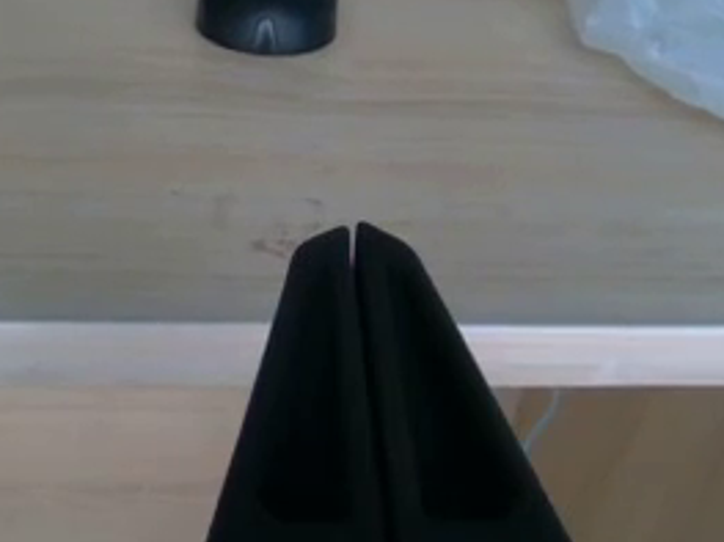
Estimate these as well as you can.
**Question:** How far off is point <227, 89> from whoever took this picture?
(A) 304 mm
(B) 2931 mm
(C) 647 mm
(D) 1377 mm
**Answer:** A

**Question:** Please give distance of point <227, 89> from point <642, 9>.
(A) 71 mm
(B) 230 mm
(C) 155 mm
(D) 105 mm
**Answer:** C

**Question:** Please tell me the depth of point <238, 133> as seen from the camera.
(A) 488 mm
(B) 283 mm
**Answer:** B

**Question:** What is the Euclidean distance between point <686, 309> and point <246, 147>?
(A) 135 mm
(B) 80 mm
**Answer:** A

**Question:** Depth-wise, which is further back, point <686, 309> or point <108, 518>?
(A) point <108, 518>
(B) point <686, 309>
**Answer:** A

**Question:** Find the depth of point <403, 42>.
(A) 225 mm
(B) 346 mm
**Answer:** B

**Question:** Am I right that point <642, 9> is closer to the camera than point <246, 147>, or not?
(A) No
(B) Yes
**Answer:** A

